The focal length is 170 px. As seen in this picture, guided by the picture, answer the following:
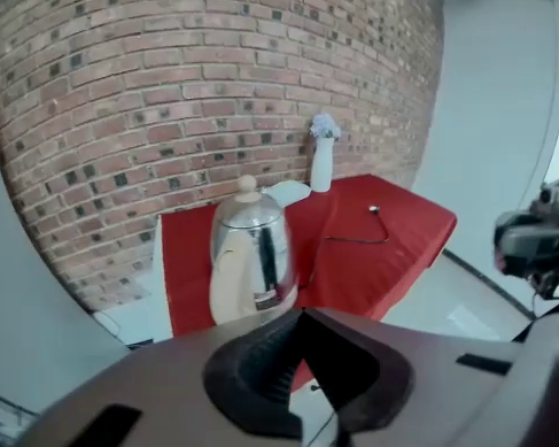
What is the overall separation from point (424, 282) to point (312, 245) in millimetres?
1383

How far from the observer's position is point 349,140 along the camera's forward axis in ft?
2.734

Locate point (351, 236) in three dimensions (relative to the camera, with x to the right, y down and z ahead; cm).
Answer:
(22.1, 4.0, 50.0)

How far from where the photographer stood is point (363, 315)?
294 millimetres

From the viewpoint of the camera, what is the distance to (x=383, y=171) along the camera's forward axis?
3.723 ft

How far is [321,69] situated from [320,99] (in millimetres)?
130

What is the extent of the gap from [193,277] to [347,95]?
3.141 feet

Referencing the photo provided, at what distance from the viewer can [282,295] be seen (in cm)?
27.2

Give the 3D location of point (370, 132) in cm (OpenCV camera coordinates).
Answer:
(53.1, -54.6, 87.2)

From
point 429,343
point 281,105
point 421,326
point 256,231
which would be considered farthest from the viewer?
point 421,326

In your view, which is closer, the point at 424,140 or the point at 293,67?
the point at 293,67

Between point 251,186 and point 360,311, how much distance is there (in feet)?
1.017

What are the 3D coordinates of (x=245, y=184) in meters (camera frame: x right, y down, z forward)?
(-0.045, -0.050, 0.220)

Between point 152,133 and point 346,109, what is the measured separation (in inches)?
32.48

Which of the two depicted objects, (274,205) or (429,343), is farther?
(274,205)

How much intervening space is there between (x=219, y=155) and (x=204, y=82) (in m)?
0.253

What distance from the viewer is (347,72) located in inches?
24.10

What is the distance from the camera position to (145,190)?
20.70 inches

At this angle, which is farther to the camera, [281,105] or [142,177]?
[281,105]

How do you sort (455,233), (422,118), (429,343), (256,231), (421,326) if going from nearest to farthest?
(429,343) → (256,231) → (421,326) → (422,118) → (455,233)

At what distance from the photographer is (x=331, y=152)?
2.284 feet

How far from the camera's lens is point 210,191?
2.128 feet

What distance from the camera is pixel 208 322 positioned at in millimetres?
293
